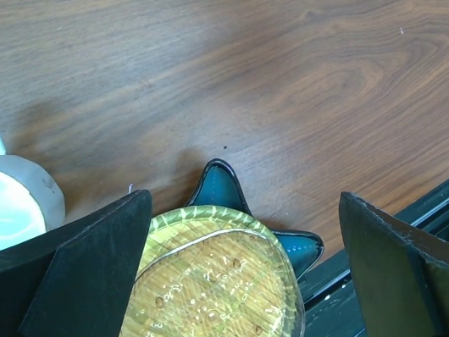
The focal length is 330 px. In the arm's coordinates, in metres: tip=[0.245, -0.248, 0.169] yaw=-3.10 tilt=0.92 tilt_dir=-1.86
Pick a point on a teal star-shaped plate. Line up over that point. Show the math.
Teal star-shaped plate: at (216, 185)
Going straight down, the gripper lands at: (181, 173)
Offset right in the image ≈ 0.021 m
Offset up in the image ≈ -0.007 m
Image right, in the arm's axes = (cos(yaw), sin(yaw)) = (cos(-3.10), sin(-3.10)) = (-0.999, -0.042)
Image up, in the arm's axes = (-sin(yaw), cos(yaw)) = (0.042, -0.999)
Move = offset right * image right + offset up * image up = 0.021 * (-0.999, -0.042) + (-0.007) * (0.042, -0.999) = (-0.021, 0.006) m
Goal = tip + move = (0.245, -0.248) + (-0.021, 0.006) = (0.224, -0.242) m
Length of the move = sqrt((-0.021)^2 + 0.006^2) = 0.022 m
Lined up to begin with (within 0.02 m)? 0.022 >= 0.02, so no
